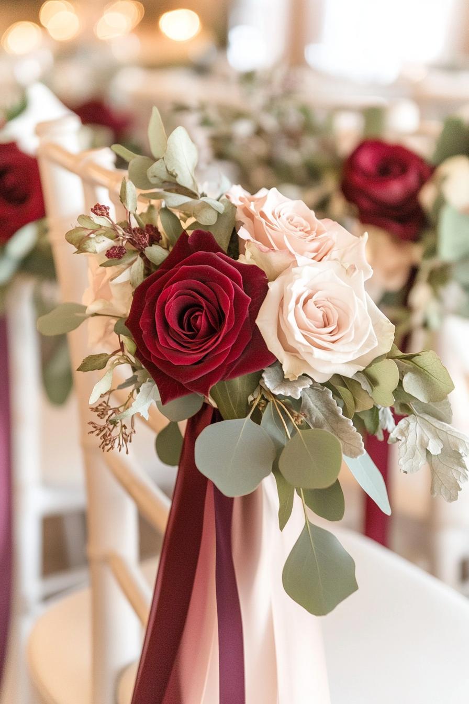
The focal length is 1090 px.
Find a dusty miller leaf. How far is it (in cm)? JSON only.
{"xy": [331, 418], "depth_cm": 64.4}
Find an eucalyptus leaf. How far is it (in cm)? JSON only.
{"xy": [319, 571], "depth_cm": 64.8}
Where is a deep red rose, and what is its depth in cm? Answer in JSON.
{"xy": [199, 318], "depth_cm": 62.9}
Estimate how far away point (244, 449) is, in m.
0.637
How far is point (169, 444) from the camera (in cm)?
77.9
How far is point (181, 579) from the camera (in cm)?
72.7
